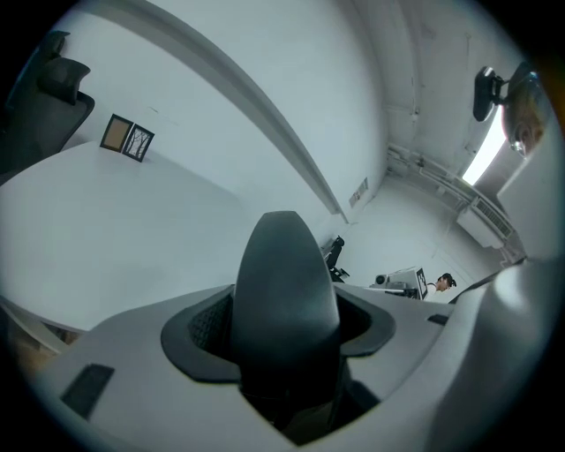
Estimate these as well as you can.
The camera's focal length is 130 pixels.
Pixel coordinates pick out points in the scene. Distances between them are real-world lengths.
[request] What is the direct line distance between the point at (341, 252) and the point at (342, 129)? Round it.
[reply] 2.13 m
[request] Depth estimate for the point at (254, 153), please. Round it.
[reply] 0.93 m
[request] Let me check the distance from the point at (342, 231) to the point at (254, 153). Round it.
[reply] 2.27 m
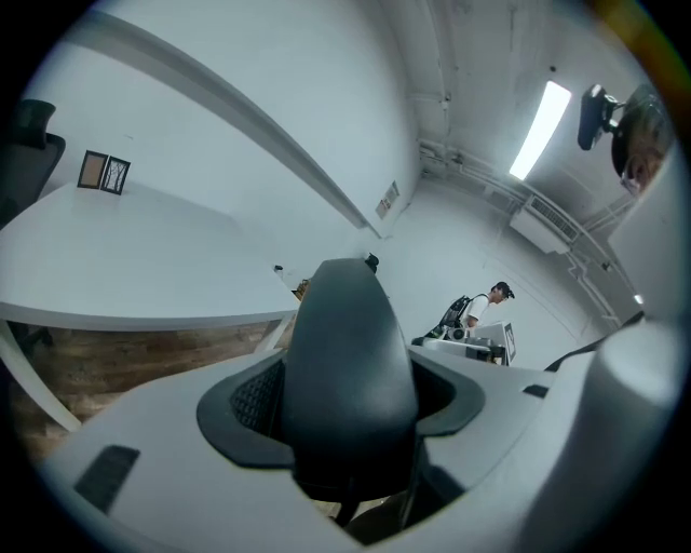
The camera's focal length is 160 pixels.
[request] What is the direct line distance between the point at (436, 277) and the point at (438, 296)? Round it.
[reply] 0.30 m
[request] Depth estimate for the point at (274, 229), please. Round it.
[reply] 1.31 m
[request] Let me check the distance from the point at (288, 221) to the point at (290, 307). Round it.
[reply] 1.05 m
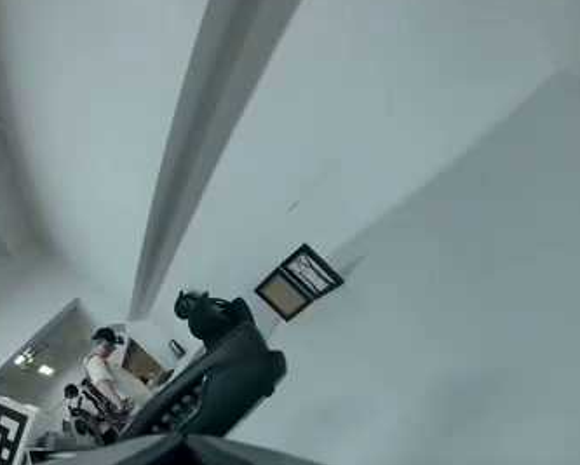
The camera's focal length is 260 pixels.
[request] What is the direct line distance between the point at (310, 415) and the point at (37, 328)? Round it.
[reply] 2.81 m
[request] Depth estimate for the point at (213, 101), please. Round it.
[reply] 0.87 m
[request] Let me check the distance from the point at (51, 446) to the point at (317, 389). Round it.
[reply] 0.40 m
